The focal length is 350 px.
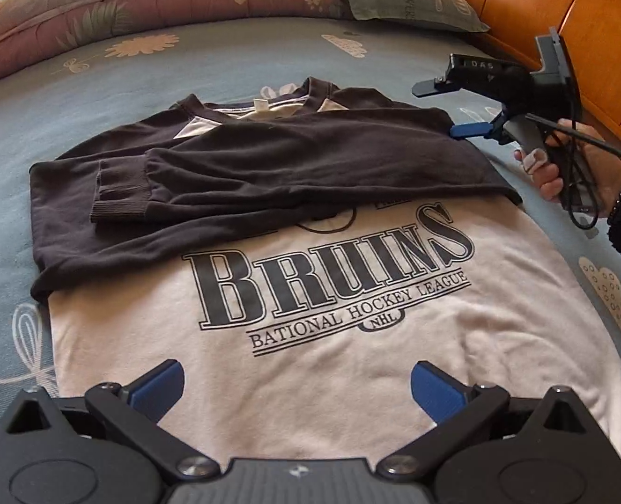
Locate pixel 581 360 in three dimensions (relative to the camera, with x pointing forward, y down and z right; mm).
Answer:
(224, 88, 238)

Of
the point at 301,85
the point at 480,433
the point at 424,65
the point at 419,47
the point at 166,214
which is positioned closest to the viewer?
the point at 480,433

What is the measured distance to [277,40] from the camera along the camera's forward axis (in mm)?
574

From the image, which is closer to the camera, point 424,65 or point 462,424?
point 462,424

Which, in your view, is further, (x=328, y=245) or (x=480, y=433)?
(x=328, y=245)

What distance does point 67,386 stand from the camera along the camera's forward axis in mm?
156

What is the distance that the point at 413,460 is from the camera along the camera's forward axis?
5.8cm

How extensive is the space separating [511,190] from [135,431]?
375 millimetres

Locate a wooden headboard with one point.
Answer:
[606, 49]

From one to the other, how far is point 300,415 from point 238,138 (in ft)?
0.813

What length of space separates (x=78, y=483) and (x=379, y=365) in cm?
18.5

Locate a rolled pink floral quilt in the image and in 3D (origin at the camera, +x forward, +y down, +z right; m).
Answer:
(91, 16), at (0.519, -0.534, -0.468)

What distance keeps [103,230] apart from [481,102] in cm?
60.4

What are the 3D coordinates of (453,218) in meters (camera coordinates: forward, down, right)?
(0.301, -0.032, 0.131)

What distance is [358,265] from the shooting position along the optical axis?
0.255 metres

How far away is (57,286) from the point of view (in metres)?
0.192

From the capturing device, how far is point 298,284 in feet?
0.774

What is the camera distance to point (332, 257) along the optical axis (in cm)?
25.5

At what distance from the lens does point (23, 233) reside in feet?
0.749
